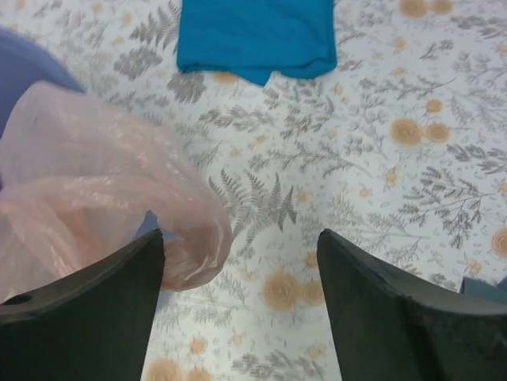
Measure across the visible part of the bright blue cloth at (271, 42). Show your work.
Real span ≈ 22.5 cm
Edge pixels: (178, 42), (334, 42)
Span in the image = 334 − 178 = 156 px
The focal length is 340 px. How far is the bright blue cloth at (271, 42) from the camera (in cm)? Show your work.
Depth = focal length × real span ÷ span in the image = 340 × 22.5 ÷ 156 = 49.0 cm
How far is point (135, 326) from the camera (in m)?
0.11
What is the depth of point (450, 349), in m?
0.05
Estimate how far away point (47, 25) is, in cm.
55.0
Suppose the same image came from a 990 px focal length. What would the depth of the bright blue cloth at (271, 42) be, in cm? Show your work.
Depth = focal length × real span ÷ span in the image = 990 × 22.5 ÷ 156 = 142.8 cm
